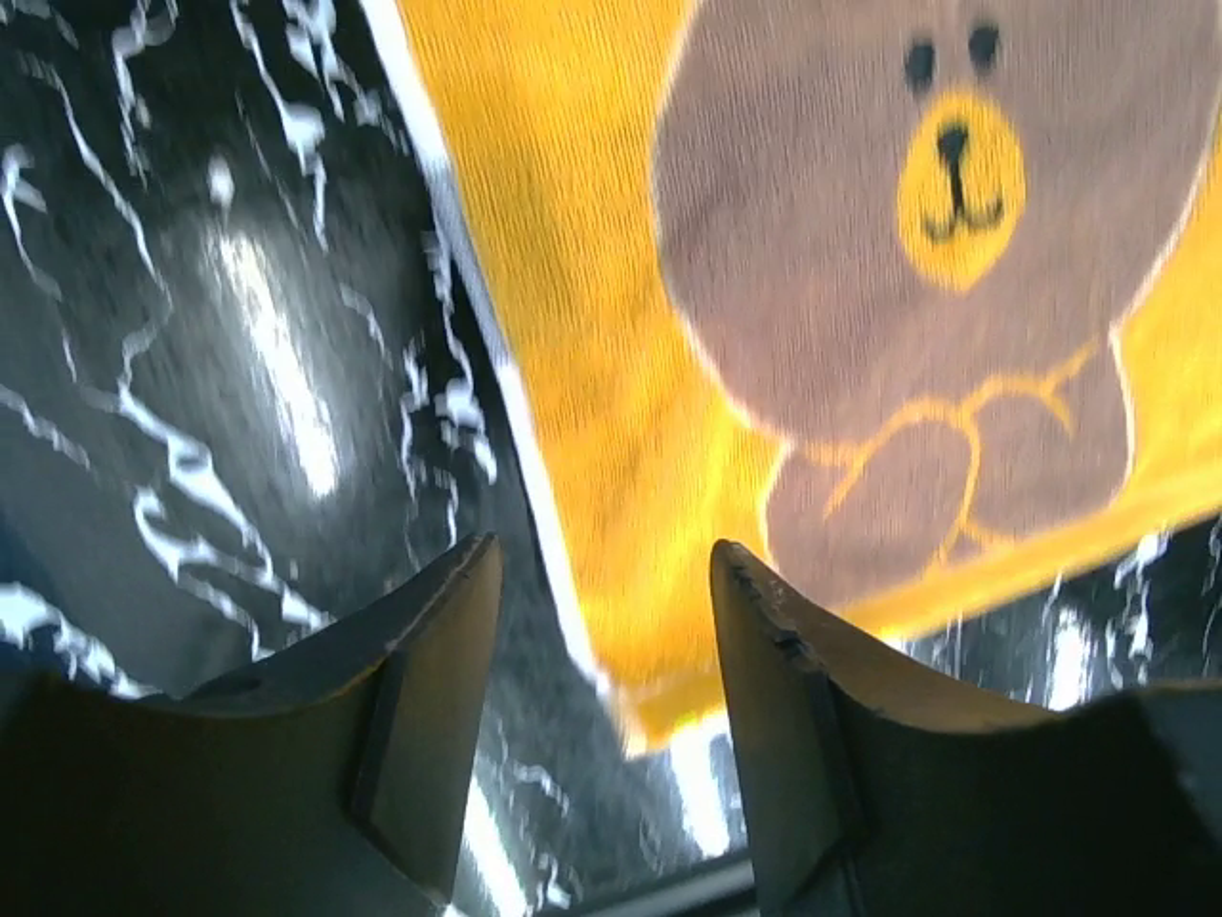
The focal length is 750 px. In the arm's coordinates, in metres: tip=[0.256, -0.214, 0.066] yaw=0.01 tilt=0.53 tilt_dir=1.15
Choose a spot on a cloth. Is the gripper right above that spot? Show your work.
Cloth: at (854, 277)
Spot straight below the gripper: (561, 469)
Offset right in the picture ≈ 0.075 m
Offset up in the picture ≈ 0.048 m
Picture right, in the arm's axes = (cos(yaw), sin(yaw)) = (cos(0.01), sin(0.01)) = (1.000, 0.010)
Picture up, in the arm's axes = (-sin(yaw), cos(yaw)) = (-0.010, 1.000)
Move = offset right · picture right + offset up · picture up = 0.075 · (1.000, 0.010) + 0.048 · (-0.010, 1.000) = (0.075, 0.049) m
Goal = tip + move = (0.256, -0.214) + (0.075, 0.049) = (0.331, -0.165) m
Distance to move = √(0.075² + 0.049²) = 0.090 m
Lined up (within 0.02 m)? 0.090 ≥ 0.02, so no
